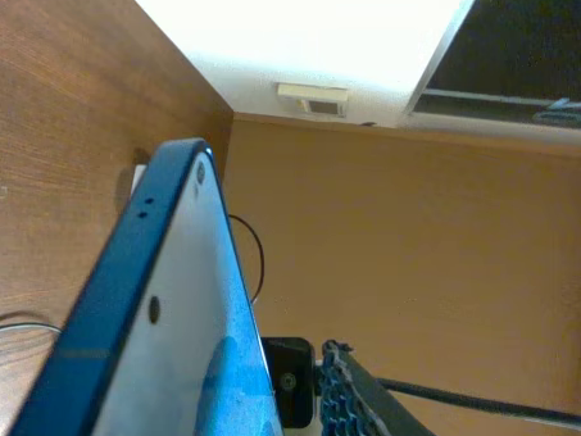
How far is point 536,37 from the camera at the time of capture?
18.92 inches

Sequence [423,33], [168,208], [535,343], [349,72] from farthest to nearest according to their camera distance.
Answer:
[535,343], [349,72], [423,33], [168,208]

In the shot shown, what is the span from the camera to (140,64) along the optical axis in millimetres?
530

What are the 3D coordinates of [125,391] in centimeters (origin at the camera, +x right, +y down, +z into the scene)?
(-2.2, 2.3, 5.3)

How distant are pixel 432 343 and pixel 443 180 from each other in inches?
13.04

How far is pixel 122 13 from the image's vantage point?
1.555 ft

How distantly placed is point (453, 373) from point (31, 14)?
890mm

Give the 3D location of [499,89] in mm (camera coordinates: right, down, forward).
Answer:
(305, -189, 637)

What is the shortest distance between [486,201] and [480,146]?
0.371 ft

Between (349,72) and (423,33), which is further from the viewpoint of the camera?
(349,72)

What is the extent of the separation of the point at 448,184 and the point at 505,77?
1.029 ft

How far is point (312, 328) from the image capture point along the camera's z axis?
90.8cm

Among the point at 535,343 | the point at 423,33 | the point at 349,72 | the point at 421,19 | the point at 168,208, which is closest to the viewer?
the point at 168,208

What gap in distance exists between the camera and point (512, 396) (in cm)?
82.9

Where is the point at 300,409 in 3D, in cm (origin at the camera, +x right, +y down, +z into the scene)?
(0.5, 9.4, 20.4)

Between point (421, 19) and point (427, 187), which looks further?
point (427, 187)

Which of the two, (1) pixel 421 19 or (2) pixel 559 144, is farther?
(2) pixel 559 144

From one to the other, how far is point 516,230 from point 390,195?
0.810 feet

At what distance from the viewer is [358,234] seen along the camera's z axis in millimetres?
906

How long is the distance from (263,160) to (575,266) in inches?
25.76

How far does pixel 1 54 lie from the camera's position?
0.32 meters

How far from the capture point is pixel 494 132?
2.756 feet

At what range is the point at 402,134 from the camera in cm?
90.7
